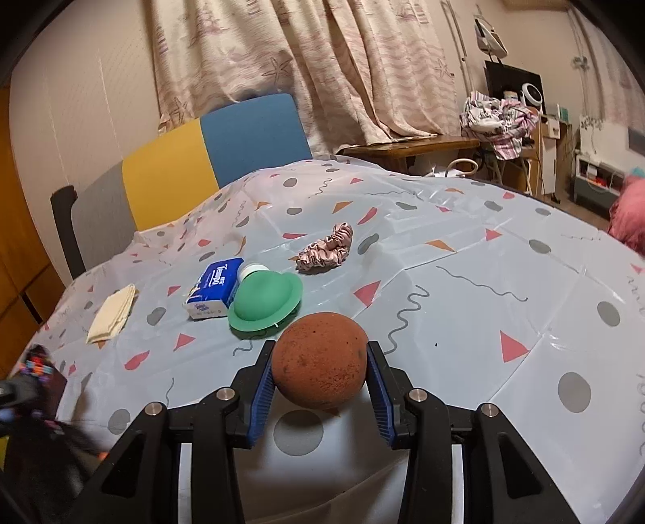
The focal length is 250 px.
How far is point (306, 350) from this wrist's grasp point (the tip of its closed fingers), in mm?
35

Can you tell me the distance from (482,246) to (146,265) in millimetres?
662

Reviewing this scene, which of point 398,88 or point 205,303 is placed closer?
point 205,303

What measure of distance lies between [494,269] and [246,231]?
0.350 meters

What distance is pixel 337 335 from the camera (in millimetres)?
101

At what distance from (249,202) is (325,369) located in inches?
18.51

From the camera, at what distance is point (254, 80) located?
29.61 inches

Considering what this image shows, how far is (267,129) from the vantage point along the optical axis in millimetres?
799

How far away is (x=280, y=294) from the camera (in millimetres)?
204

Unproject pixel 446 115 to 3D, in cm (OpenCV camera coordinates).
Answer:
(71.1, -93.3, 102.9)

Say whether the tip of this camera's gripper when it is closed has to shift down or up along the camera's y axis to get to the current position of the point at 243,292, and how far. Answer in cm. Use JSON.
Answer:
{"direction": "up", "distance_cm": 2.7}

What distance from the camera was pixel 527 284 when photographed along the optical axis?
0.166 metres

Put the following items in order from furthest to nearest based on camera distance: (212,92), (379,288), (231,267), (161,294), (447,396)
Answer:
(212,92), (161,294), (231,267), (379,288), (447,396)

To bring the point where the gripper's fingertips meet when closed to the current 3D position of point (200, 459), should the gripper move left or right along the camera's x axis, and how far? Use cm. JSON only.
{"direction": "left", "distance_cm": 3.2}

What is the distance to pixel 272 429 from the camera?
13.1 cm

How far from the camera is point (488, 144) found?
1055 millimetres

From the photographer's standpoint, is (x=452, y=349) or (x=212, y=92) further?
(x=212, y=92)

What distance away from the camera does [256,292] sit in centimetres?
20.7

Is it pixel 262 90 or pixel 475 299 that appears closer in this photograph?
pixel 475 299

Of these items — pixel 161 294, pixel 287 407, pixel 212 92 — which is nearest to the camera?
pixel 287 407

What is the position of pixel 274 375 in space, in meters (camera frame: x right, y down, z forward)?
(-0.019, 0.039, 0.098)

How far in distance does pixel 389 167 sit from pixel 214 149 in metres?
0.634

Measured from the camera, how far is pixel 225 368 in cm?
18.0

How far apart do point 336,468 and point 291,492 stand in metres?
0.028

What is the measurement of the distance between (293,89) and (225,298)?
102.4 cm

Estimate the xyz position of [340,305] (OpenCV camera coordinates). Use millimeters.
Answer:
(17, 20, 210)

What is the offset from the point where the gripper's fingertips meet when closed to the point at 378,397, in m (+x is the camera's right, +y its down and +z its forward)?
(0.021, 0.008, -0.043)
